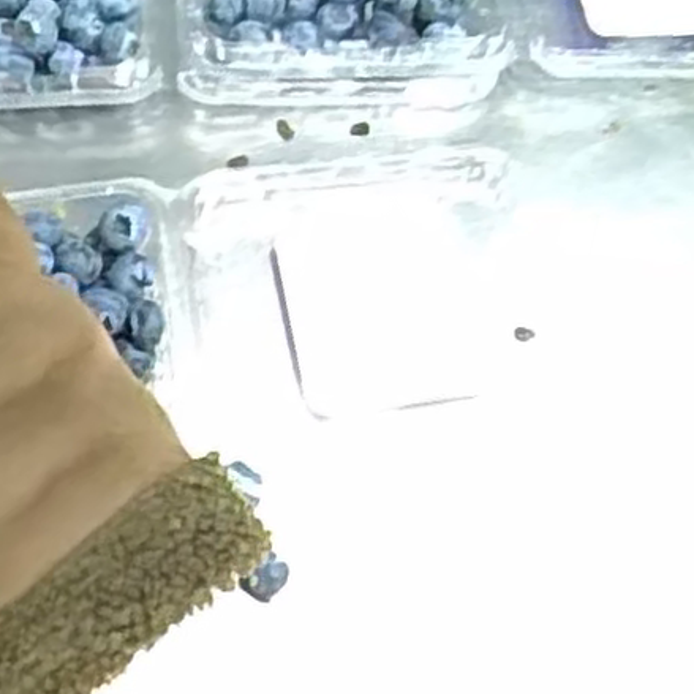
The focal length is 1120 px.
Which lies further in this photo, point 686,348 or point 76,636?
point 686,348

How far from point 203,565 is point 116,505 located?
0.88 inches

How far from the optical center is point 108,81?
399mm

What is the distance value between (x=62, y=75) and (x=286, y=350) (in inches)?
5.14

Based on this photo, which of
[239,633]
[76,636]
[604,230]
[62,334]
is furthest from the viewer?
[604,230]

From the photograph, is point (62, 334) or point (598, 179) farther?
point (598, 179)

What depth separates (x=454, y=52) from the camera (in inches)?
16.66

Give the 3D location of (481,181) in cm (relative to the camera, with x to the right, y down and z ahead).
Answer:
(5.0, -6.2, 42.2)

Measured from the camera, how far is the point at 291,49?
1.361ft

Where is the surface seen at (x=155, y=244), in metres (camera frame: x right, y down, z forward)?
(-0.066, -0.035, 0.381)

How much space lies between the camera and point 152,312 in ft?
1.20

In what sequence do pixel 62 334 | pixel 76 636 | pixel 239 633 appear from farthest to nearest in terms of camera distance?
pixel 239 633 > pixel 62 334 > pixel 76 636

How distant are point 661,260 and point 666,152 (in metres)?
0.04

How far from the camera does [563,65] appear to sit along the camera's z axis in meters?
0.44

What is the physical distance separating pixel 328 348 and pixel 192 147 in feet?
0.33

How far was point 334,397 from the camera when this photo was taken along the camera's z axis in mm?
419

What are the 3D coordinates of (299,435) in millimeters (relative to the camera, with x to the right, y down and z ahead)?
(-18, 32, 416)

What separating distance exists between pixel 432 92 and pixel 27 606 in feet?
0.91

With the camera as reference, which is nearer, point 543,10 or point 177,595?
point 177,595

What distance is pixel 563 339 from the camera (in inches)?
16.85

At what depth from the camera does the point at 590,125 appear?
446mm

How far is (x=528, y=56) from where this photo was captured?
17.04 inches

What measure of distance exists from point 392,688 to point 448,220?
6.55 inches
